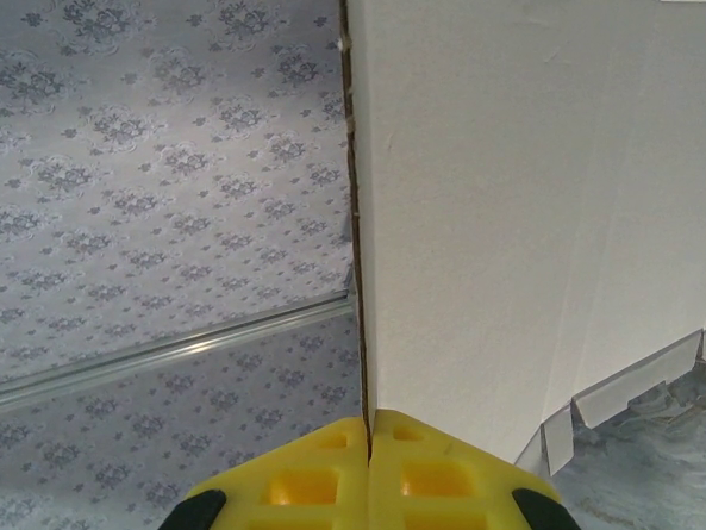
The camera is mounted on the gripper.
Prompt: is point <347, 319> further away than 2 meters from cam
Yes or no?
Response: no

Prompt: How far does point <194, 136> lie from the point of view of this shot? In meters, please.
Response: 0.545

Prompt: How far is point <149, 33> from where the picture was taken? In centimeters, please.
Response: 43.3

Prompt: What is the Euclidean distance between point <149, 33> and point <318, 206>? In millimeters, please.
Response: 360

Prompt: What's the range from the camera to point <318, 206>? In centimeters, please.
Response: 74.3

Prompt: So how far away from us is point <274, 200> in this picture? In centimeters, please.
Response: 69.1

